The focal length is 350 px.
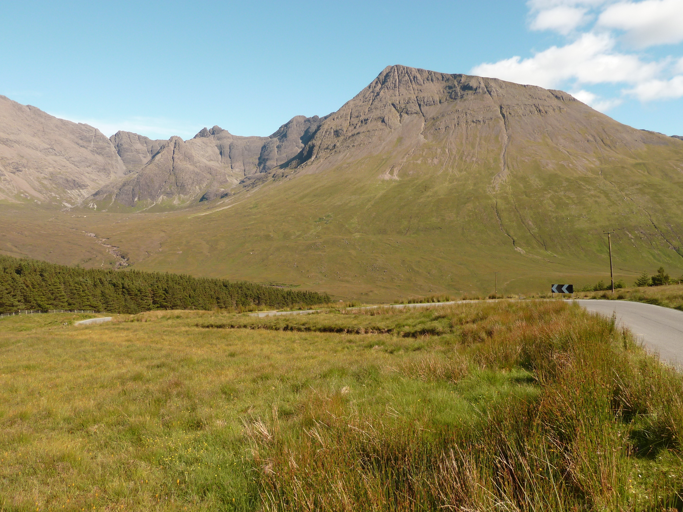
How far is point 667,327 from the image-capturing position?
13064 millimetres

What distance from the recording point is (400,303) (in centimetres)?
3895

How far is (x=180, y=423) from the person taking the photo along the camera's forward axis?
7102 mm

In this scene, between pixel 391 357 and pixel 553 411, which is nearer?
pixel 553 411

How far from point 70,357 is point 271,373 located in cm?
1227

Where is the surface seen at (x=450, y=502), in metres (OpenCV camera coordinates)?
(0.86, 1.95, 2.75)

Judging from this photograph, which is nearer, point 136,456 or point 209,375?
point 136,456

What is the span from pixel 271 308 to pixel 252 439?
40.1m

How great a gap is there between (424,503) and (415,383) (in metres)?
4.46

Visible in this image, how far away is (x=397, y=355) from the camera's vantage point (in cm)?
1241

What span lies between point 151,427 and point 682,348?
13299mm

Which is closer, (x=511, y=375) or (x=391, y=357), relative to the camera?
(x=511, y=375)

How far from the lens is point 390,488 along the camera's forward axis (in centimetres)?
308

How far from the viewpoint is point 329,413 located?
4.80 metres

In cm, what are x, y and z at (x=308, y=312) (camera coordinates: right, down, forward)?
(-296, 526, 3228)

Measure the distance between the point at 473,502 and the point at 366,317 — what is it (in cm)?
2191

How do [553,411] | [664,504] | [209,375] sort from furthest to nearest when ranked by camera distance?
[209,375], [553,411], [664,504]

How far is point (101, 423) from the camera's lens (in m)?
7.57

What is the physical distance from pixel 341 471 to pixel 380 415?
158 cm

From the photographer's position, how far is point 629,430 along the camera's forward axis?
13.8 ft

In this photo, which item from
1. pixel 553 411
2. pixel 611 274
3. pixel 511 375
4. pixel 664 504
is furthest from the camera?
pixel 611 274

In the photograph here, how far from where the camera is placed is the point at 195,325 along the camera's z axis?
29140 millimetres

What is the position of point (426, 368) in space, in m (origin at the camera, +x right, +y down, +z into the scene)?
(1.93, 2.59, 7.95)
